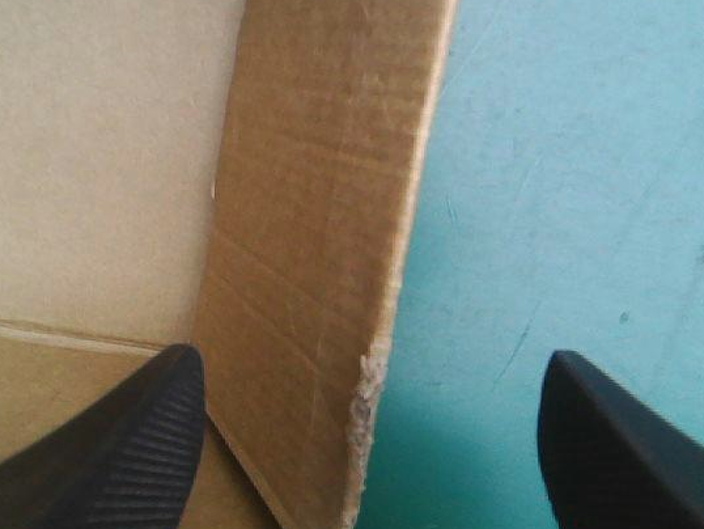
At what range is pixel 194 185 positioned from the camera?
21.6 centimetres

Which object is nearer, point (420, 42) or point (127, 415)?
point (127, 415)

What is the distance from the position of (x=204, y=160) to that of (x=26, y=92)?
59 millimetres

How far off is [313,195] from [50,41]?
0.118m

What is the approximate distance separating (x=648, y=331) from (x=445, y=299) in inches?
2.98

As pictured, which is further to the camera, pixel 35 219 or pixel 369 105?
pixel 35 219

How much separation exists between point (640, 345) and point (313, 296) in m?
0.149

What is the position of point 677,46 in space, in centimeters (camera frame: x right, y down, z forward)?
(11.2, -7.5, 21.7)

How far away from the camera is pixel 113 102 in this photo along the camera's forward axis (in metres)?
0.210

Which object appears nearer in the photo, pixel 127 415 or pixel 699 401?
pixel 127 415

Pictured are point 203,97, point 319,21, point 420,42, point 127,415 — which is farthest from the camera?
point 203,97

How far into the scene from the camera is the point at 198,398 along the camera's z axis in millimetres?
119

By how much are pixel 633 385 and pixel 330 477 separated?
0.153 m

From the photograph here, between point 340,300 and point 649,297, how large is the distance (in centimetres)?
14.9

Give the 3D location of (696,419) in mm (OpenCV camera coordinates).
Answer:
(128, 57, 244)

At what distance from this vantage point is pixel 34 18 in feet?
0.670

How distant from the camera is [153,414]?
0.098 m

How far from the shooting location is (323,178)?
5.68 inches

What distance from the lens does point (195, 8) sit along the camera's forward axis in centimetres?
20.5

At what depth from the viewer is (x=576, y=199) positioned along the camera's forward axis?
226 millimetres

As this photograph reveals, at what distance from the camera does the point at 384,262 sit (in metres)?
0.123

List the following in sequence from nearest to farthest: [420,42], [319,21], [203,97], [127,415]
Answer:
[127,415] → [420,42] → [319,21] → [203,97]

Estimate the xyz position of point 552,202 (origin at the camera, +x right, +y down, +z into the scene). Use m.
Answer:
(0.071, -0.022, 0.226)
